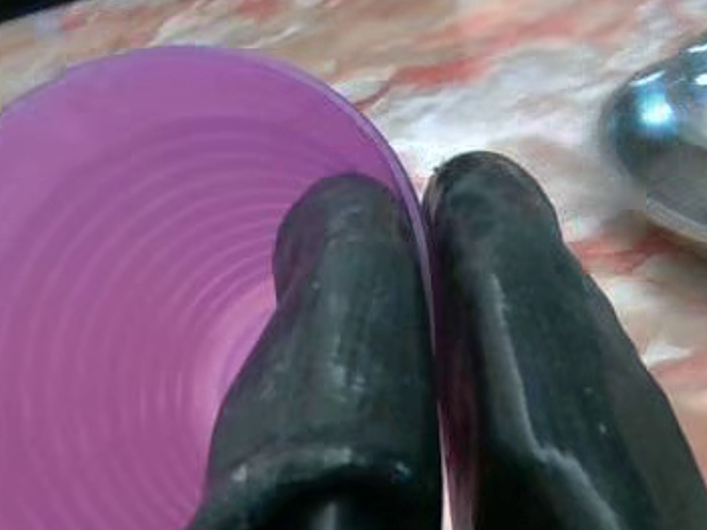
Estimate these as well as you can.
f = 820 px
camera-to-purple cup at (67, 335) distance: 13 cm.
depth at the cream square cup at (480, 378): Not in frame.
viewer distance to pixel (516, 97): 46 cm.
